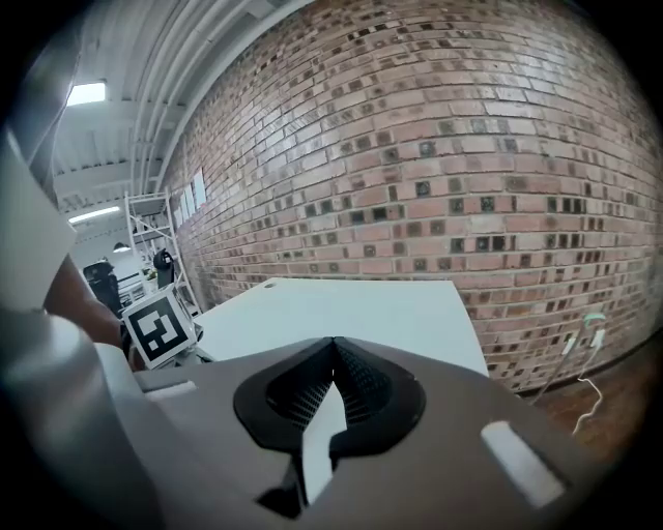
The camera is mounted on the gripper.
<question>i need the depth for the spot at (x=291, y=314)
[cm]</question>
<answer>About 42.5 cm</answer>
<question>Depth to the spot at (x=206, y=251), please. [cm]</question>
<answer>About 117.7 cm</answer>
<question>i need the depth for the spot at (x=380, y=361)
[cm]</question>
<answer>About 7.1 cm</answer>
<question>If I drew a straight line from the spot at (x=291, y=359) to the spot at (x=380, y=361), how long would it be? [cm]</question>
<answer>About 4.6 cm</answer>
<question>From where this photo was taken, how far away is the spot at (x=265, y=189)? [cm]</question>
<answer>About 67.3 cm</answer>
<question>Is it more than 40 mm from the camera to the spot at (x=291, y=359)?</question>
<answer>Yes</answer>
